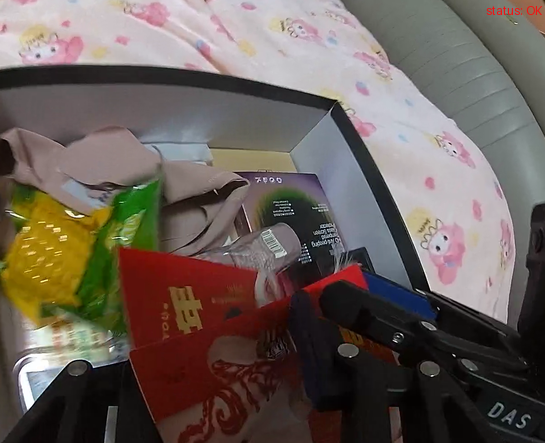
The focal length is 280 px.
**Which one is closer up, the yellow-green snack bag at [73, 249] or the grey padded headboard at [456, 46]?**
The yellow-green snack bag is nearer.

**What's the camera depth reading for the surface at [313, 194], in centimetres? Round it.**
It's roughly 27 cm from the lens.

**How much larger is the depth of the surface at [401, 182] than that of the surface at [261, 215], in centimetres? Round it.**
Roughly 11 cm.

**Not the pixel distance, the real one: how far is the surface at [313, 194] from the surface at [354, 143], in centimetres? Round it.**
Best guess: 6 cm.

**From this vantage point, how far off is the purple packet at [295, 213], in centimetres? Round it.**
It's 24 cm away.

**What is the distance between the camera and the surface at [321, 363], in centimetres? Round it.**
Maybe 8 cm.

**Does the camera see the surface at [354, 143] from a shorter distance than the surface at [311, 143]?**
yep

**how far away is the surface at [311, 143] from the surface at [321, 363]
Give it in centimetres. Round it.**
Roughly 24 cm.

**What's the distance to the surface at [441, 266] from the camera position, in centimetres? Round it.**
It's about 29 cm away.

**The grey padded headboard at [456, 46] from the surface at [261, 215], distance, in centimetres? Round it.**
About 74 cm, straight-line.

